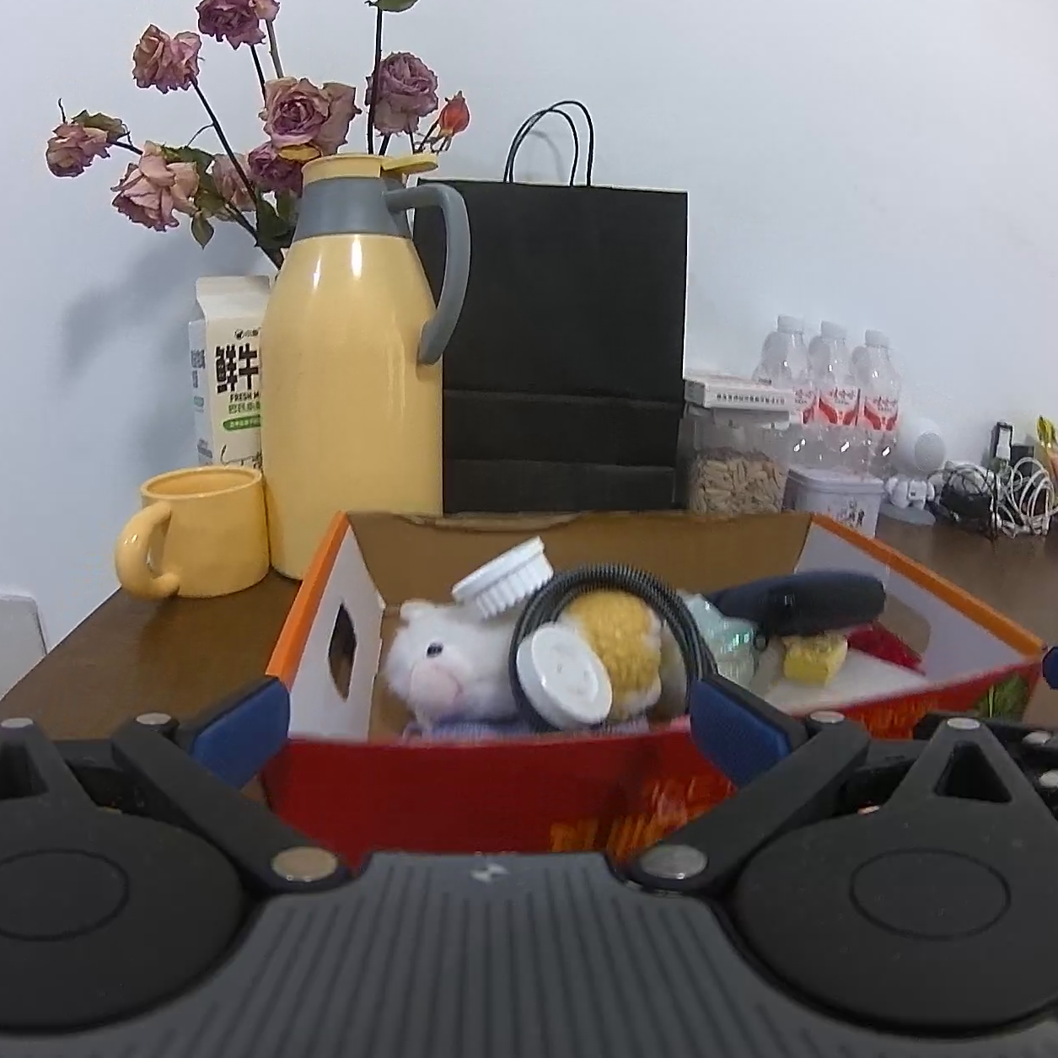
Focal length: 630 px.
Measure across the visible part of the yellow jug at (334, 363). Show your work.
Physical span ≈ 13.0 cm
Edges: (259, 355), (441, 375)
Span in the image = √((441 − 259)² + (375 − 355)²) = 183 px
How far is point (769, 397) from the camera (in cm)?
52.0
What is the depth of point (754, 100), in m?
0.568
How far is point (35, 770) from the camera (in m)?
0.069
